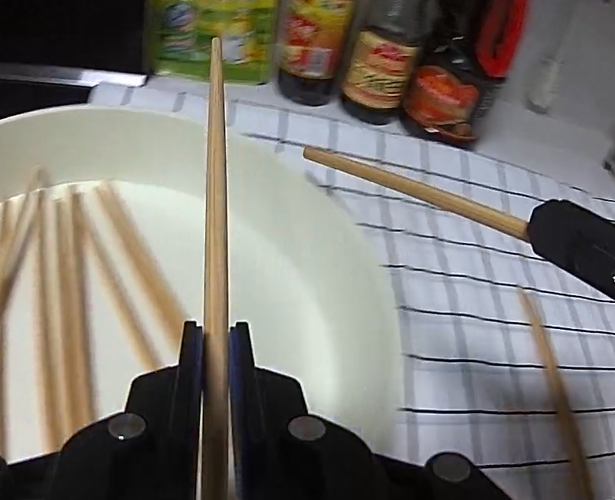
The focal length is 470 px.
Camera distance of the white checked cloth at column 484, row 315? roughly 35 centimetres
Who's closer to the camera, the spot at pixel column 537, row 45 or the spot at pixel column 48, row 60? the spot at pixel column 48, row 60
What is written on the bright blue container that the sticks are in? The container with the sticks is not bright blue but a pale off-white, and no writing is visible on it.
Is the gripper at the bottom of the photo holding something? Yes, it is holding a thin wooden stick.
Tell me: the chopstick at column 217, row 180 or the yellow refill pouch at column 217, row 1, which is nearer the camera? the chopstick
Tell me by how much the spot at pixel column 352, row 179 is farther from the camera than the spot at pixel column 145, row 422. roughly 34 centimetres
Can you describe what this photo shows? A black gripper holds a thin wooden stick, with a pale round container holding more sticks behind it. To the right, another stick is held by a black object, and one more lies on a white cloth with dark lines. Bottles and a yellow-green package stand at the back.
